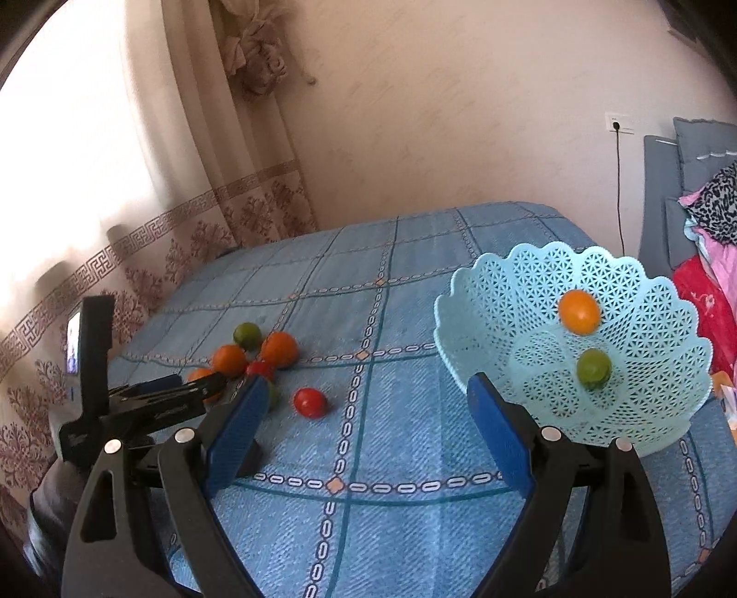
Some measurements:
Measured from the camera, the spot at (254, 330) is 31.4 cm away.
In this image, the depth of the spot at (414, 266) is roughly 38.1 cm.
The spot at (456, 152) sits 100.4 cm from the camera.
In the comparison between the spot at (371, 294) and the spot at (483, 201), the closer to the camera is the spot at (371, 294).
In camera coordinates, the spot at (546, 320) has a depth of 21.9 cm.
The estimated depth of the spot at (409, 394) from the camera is 21.4 cm.
